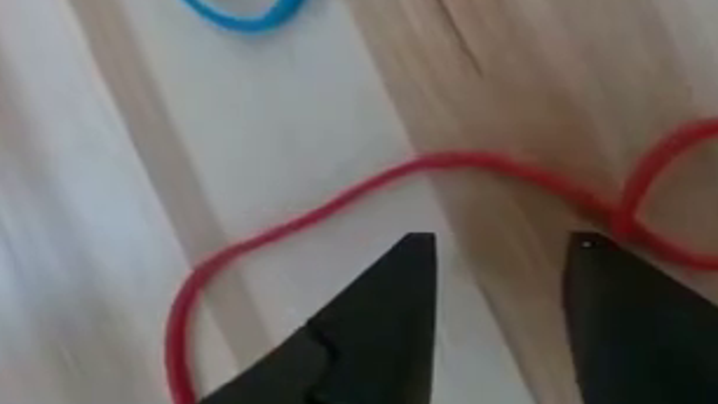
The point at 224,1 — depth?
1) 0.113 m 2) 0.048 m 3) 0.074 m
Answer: 1)
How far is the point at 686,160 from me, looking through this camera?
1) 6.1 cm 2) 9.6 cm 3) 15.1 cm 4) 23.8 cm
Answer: 2)
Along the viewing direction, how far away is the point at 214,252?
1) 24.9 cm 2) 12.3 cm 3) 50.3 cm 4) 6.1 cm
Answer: 2)
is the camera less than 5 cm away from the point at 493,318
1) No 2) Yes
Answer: 1)
